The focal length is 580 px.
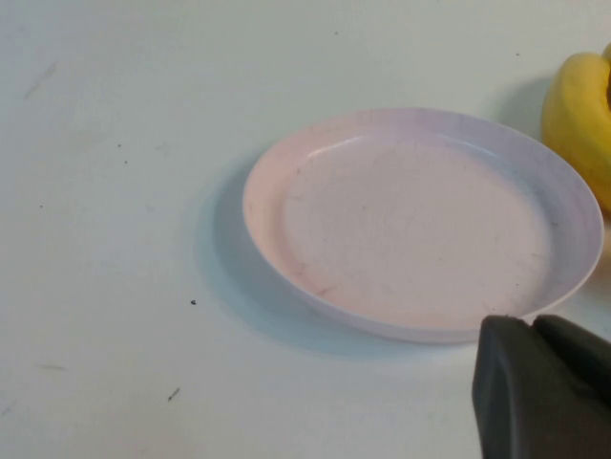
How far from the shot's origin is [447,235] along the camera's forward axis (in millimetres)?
317

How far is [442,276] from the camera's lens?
0.965 ft

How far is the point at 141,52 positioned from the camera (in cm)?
49.8

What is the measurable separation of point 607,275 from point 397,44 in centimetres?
29.3

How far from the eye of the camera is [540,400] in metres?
0.075

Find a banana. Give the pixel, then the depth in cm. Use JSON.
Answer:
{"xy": [582, 119], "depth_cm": 34.0}

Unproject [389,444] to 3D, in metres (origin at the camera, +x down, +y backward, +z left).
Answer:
(0.080, -0.230, -0.035)

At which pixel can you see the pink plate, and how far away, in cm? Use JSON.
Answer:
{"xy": [420, 225], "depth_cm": 32.3}

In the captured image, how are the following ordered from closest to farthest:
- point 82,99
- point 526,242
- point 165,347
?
point 165,347, point 526,242, point 82,99

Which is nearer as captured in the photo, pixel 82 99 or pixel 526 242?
pixel 526 242

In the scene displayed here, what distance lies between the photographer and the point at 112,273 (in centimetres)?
30.1

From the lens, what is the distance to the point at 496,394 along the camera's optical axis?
78 mm

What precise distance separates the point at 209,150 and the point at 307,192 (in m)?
0.082

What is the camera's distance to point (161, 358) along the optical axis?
0.261 m

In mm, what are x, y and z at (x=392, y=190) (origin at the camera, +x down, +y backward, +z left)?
(-31, -347, -54)

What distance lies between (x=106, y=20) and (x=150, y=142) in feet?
0.738

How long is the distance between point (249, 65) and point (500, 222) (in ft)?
0.841

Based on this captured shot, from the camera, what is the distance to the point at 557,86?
1.219 ft

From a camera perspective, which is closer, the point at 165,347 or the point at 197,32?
the point at 165,347
